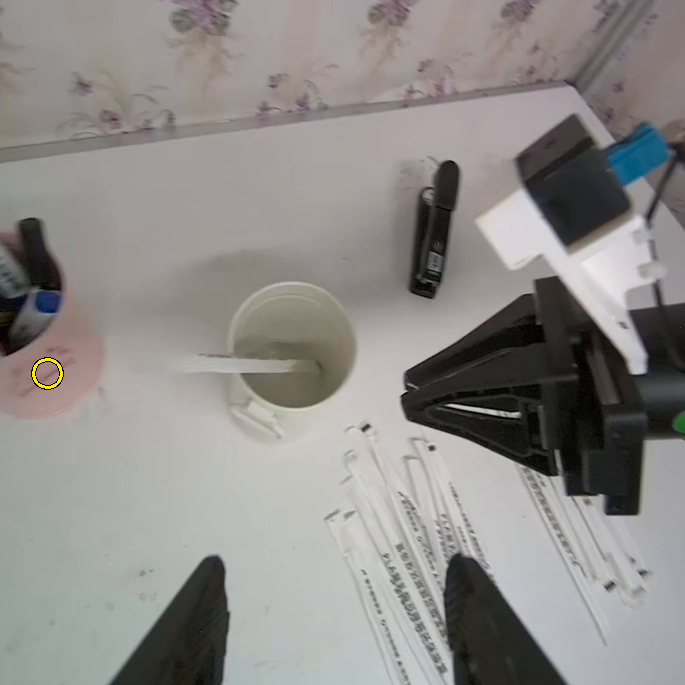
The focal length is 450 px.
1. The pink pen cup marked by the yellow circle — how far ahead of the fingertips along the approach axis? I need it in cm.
20.0 centimeters
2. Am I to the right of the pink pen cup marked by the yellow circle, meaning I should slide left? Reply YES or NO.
YES
